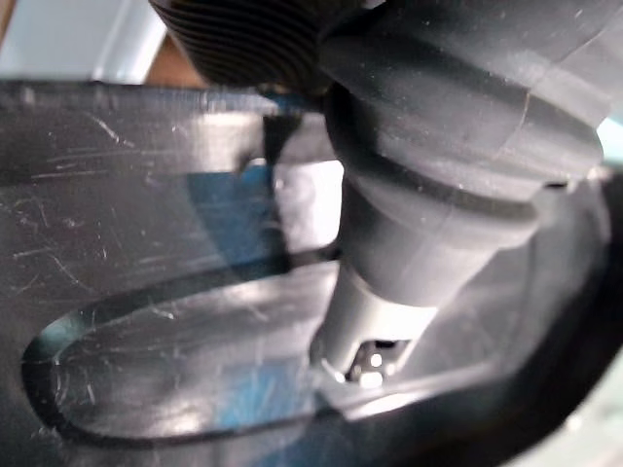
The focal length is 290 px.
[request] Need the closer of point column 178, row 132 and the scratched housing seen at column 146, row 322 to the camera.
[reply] Point column 178, row 132
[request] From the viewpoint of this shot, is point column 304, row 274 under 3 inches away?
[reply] No
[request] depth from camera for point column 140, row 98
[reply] 3.1 inches
